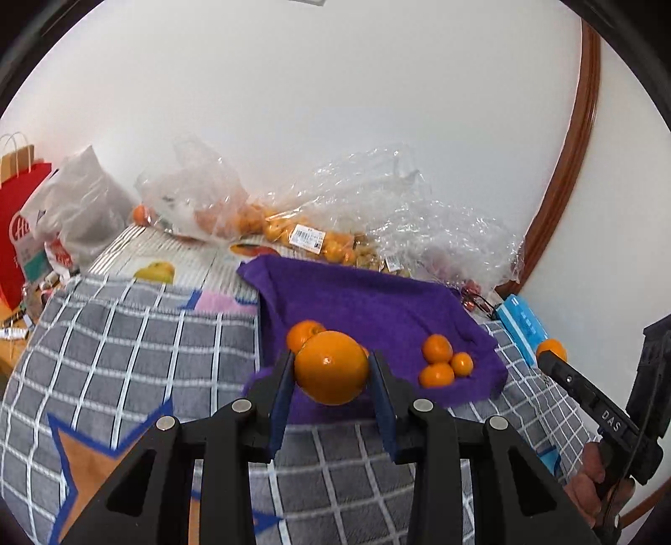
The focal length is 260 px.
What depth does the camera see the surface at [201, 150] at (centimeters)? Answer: 25.0
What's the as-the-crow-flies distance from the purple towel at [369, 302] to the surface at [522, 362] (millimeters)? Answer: 320
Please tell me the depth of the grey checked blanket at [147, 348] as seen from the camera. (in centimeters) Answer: 19.8
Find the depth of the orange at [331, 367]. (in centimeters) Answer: 10.3
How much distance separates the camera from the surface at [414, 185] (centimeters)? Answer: 48.4
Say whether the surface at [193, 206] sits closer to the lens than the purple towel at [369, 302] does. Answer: yes
